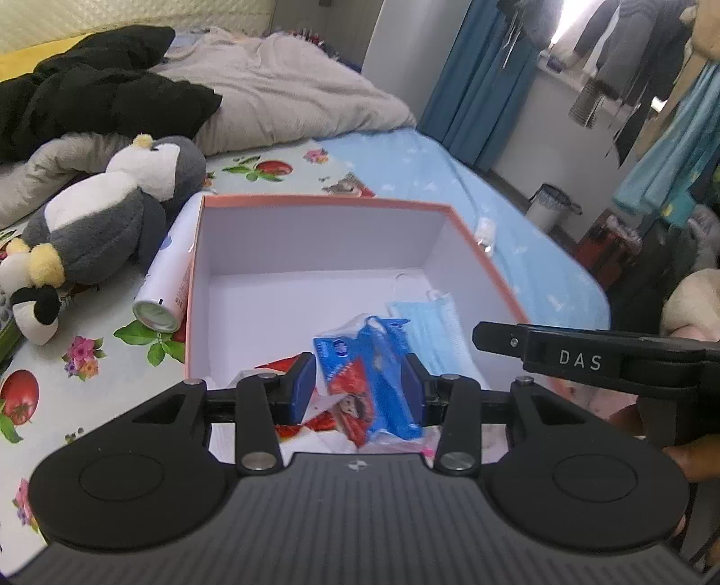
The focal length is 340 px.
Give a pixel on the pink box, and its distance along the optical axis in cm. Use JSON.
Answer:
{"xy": [324, 202], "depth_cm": 36.3}

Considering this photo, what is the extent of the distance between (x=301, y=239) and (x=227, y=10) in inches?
66.76

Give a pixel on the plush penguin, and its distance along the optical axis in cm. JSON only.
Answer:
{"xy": [112, 221], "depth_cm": 28.9}

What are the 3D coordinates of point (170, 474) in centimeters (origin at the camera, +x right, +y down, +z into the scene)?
(-3.5, 3.6, 4.8)

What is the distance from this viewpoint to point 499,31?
61.59 inches

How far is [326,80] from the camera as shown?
83.9 cm

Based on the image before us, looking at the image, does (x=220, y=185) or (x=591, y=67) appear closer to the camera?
(x=220, y=185)

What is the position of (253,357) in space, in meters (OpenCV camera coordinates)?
(-0.111, 0.078, 0.335)

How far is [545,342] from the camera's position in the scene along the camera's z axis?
0.137m

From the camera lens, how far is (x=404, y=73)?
180.6 centimetres

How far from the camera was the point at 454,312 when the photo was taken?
420 millimetres

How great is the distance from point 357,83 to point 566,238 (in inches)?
66.58

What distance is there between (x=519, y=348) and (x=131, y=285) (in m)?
0.411

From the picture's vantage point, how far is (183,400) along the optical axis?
8.0 cm

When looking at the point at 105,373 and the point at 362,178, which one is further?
the point at 362,178

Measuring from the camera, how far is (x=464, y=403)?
0.083 m

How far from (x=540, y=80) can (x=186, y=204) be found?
2217mm

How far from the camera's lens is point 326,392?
0.324 m

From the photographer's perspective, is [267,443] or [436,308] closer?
[267,443]
